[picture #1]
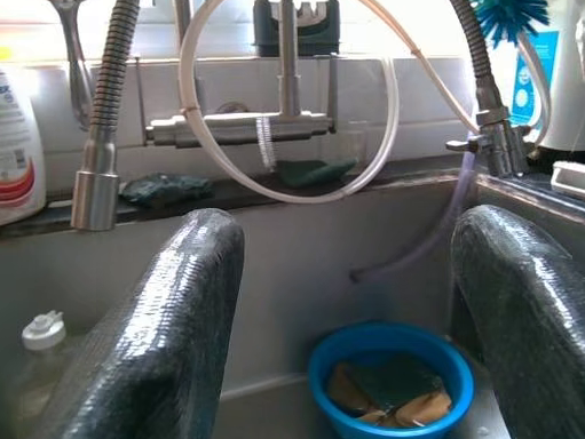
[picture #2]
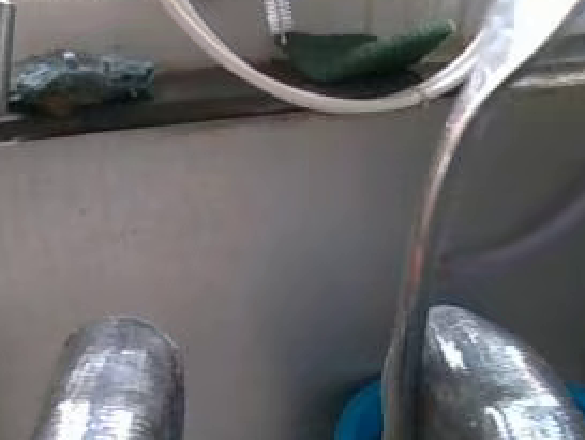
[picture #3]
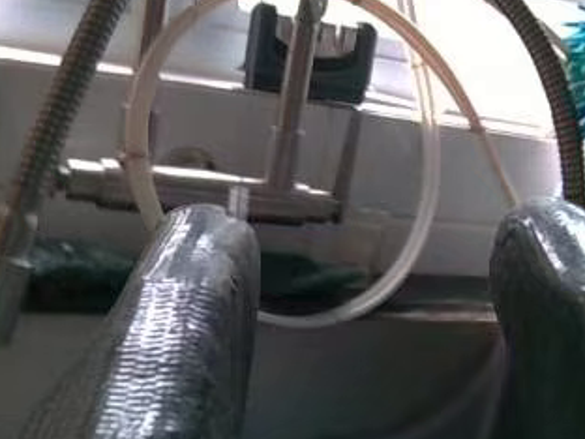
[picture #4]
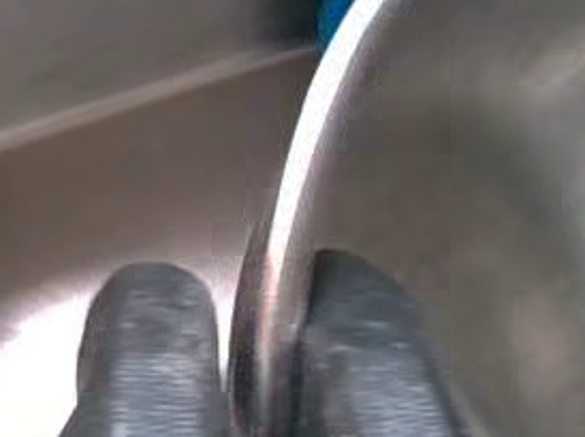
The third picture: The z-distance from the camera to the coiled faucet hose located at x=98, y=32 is 29.7 cm.
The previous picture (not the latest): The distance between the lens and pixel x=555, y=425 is 7.9 cm.
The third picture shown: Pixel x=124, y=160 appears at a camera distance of 43.7 cm.
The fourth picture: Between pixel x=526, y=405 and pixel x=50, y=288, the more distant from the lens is pixel x=50, y=288.
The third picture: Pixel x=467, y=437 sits 57.4 cm from the camera.
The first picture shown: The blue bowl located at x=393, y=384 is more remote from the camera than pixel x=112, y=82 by 21.2 cm.
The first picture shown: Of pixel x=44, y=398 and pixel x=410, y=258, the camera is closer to pixel x=44, y=398.
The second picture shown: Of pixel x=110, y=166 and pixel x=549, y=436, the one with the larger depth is pixel x=110, y=166.
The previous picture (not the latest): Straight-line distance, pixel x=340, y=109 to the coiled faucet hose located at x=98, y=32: 25.1 cm.
